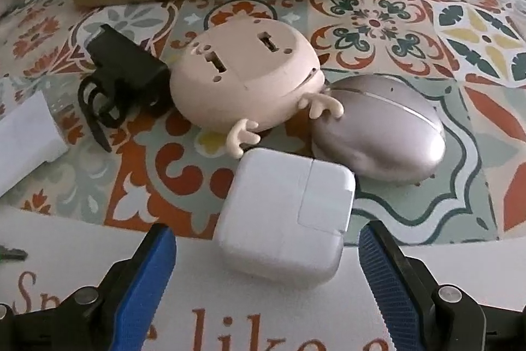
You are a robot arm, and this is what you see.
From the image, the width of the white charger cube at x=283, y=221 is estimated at 4.1cm.
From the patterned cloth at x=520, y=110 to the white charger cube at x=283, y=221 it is 16.9cm.
